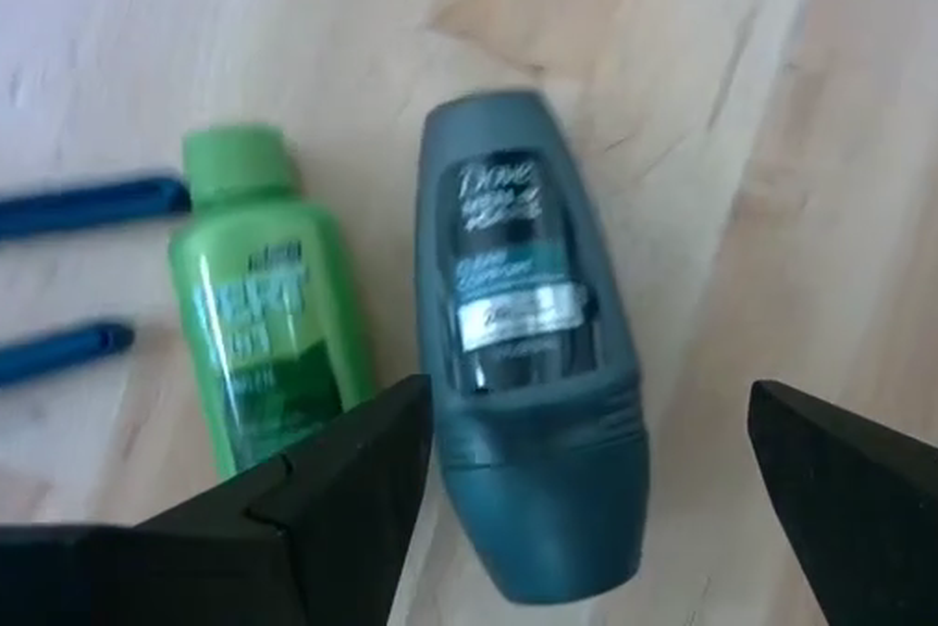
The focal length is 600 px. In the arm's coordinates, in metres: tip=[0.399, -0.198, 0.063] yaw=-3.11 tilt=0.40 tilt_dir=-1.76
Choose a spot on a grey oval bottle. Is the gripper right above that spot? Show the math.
Grey oval bottle: at (531, 330)
Going straight down, the gripper lands at: (589, 399)
Gap right in the image: about -0.012 m
Gap up in the image: about 0.013 m
Image right, in the arm's axes = (cos(yaw), sin(yaw)) = (cos(-3.11), sin(-3.11)) = (-1.000, -0.032)
Image up, in the arm's axes = (-sin(yaw), cos(yaw)) = (0.032, -1.000)
Move = gap right * image right + gap up * image up = -0.012 * (-1.000, -0.032) + 0.013 * (0.032, -1.000) = (0.012, -0.013) m
New position = tip + move = (0.399, -0.198) + (0.012, -0.013) = (0.411, -0.211) m
Distance to move = sqrt(0.012^2 + (-0.013)^2) = 0.018 m
Lined up (within 0.02 m)? 0.018 < 0.02, so yes
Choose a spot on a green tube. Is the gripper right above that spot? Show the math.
Green tube: at (261, 312)
Going straight down, the gripper lands at: (589, 399)
Gap right in the image: about -0.067 m
Gap up in the image: about 0.017 m
Image right, in the arm's axes = (cos(yaw), sin(yaw)) = (cos(-3.11), sin(-3.11)) = (-1.000, -0.032)
Image up, in the arm's axes = (-sin(yaw), cos(yaw)) = (0.032, -1.000)
Move = gap right * image right + gap up * image up = -0.067 * (-1.000, -0.032) + 0.017 * (0.032, -1.000) = (0.068, -0.015) m
New position = tip + move = (0.399, -0.198) + (0.068, -0.015) = (0.467, -0.213) m
Distance to move = sqrt(0.068^2 + (-0.015)^2) = 0.070 m
Lined up (within 0.02 m)? 0.070 >= 0.02, so no
